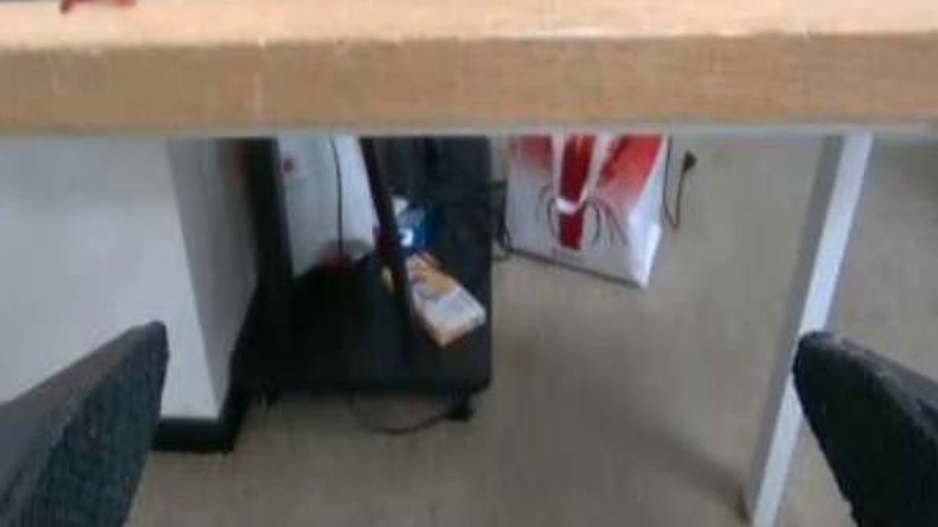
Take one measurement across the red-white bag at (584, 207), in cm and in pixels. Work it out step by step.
Physical size ≈ 28.5 cm
Endpoints: (506, 202), (662, 212)
Apparent size = √((662 − 506)² + (212 − 202)²) = 156 px
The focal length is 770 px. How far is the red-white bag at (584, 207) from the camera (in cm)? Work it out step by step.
Distance from the camera = focal length × physical size / apparent size = 770 × 28.5 / 156 = 140.7 cm
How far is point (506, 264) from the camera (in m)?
1.48
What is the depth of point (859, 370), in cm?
10.3
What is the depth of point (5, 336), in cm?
110.6
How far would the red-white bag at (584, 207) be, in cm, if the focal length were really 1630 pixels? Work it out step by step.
Distance from the camera = focal length × physical size / apparent size = 1630 × 28.5 / 156 = 297.8 cm
